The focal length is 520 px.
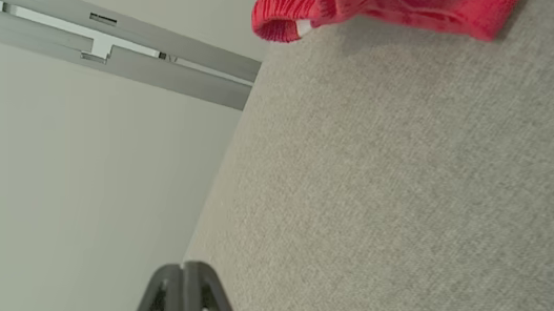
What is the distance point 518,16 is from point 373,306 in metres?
0.12

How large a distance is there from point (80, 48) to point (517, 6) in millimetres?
589

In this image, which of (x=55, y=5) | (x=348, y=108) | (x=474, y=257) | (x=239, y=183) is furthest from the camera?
(x=55, y=5)

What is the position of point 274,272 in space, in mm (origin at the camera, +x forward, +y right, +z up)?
(309, 0, -69)

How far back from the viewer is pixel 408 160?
0.780ft

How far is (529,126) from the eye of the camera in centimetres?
19.4

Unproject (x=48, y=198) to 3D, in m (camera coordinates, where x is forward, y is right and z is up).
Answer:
(0.755, -0.345, -0.061)

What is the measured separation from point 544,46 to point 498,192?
1.97 inches

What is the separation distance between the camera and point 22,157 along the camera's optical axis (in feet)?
2.36

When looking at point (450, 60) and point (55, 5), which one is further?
point (55, 5)

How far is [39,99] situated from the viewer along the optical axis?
27.27 inches

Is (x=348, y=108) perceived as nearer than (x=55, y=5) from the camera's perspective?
Yes

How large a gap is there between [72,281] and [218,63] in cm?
43.5

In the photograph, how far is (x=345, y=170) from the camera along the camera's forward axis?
0.28m

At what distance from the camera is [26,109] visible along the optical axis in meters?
0.69

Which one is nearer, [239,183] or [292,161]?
[292,161]

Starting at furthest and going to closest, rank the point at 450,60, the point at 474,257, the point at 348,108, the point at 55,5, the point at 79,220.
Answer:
the point at 79,220 > the point at 55,5 > the point at 348,108 > the point at 450,60 > the point at 474,257

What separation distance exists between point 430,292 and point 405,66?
106 mm

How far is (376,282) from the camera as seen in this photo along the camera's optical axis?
232 mm

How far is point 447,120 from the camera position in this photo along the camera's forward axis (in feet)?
0.74

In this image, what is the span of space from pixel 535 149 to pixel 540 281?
0.141 feet

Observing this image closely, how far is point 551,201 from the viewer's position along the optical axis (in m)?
0.18

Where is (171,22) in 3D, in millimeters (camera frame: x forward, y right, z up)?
(708, -137, 174)
